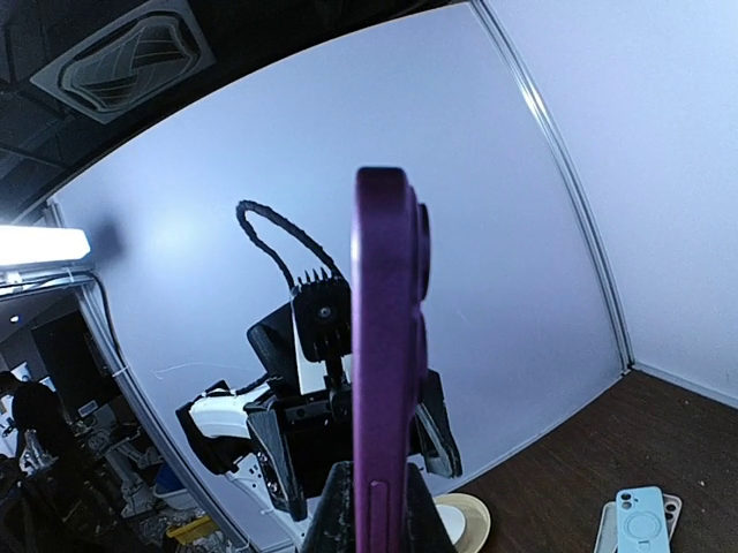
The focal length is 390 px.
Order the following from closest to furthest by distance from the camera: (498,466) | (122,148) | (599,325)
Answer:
(122,148)
(498,466)
(599,325)

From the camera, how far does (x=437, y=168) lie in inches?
29.07

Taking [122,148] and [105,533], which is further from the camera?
[105,533]

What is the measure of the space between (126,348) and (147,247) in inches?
8.21

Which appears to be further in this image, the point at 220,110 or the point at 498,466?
the point at 498,466

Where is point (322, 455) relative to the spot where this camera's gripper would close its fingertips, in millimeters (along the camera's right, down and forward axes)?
(-37, 67, 148)

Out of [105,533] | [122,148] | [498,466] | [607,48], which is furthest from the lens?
[105,533]

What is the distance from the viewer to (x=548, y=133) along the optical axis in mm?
767

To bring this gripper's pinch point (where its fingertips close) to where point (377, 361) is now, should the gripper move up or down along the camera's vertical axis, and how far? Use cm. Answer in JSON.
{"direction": "up", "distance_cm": 4.1}

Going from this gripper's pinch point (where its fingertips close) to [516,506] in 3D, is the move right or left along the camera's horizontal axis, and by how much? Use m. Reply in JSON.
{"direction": "right", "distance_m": 0.257}

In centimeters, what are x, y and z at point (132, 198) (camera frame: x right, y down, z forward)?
(-46.8, -14.5, 64.6)

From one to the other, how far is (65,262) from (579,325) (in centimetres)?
106.5

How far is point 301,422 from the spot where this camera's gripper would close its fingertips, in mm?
167

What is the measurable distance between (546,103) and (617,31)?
0.278 metres

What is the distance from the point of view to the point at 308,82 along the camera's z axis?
2.253 ft

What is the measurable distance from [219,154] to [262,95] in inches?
5.56

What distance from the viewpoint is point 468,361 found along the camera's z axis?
2.539 feet

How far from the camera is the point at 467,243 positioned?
29.83 inches

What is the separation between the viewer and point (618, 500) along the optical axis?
443 mm

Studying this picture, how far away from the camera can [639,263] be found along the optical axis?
688mm

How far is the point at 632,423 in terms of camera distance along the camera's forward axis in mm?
622

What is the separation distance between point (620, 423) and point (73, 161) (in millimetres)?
3298

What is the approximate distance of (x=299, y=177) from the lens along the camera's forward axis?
698 mm

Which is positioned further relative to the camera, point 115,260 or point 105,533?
point 105,533

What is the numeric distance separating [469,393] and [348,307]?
630mm

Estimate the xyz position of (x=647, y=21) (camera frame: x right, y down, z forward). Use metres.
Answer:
(0.416, -0.386, 0.407)

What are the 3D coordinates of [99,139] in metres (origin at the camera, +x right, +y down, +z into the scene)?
(-1.941, -0.946, 2.177)
